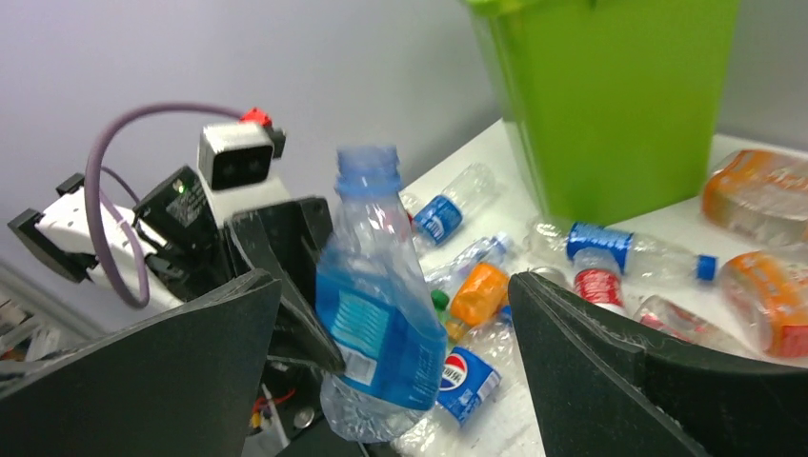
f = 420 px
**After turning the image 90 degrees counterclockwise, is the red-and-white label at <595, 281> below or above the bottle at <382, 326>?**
above

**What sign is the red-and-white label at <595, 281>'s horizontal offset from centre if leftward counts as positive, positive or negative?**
negative

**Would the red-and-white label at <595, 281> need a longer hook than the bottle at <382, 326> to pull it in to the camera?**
yes

